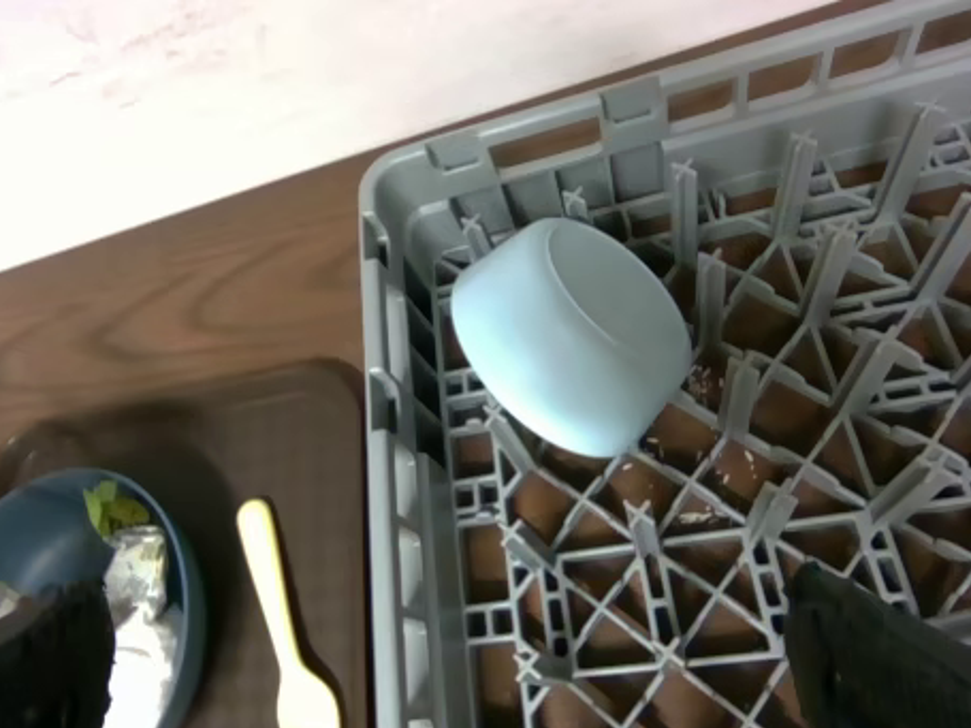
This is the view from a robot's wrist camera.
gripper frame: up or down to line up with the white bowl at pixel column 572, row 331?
down
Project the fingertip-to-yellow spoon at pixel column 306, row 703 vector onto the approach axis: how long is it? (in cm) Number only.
19
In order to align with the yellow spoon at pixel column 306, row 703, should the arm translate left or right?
left
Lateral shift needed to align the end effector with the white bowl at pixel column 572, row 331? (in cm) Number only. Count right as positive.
6
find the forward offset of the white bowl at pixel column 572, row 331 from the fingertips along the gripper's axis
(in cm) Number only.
21
